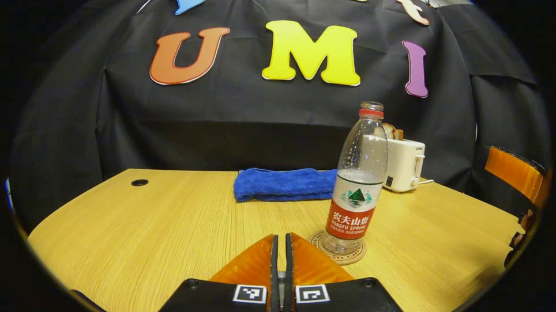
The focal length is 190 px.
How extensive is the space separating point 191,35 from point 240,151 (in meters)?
0.577

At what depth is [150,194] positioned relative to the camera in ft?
1.147

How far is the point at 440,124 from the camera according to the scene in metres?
0.566

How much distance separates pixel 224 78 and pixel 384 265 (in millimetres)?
671

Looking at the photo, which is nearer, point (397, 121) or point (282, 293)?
point (282, 293)

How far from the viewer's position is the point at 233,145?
0.580m

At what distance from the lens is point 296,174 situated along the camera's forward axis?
49.9cm

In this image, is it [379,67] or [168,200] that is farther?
[379,67]

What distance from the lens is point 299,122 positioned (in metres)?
0.576

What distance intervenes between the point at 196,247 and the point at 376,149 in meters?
0.267

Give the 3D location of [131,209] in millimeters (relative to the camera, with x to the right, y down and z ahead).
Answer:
(-295, 117, 267)

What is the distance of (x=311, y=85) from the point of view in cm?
56.1

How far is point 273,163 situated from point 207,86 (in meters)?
0.371

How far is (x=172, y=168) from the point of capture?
0.575 m

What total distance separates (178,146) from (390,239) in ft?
2.124

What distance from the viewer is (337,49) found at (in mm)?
526

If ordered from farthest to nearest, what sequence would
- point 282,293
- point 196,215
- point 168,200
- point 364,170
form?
point 168,200
point 196,215
point 364,170
point 282,293

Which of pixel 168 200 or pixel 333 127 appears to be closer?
pixel 168 200

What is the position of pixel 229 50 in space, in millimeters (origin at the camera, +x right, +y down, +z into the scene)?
(-173, -424, 536)

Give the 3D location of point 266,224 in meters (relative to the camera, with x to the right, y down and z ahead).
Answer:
(-0.021, 0.131, 0.293)

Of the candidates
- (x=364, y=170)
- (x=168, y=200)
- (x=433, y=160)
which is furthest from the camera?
(x=433, y=160)

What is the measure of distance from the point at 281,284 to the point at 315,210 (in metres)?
0.284

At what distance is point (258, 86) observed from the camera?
55.6 cm
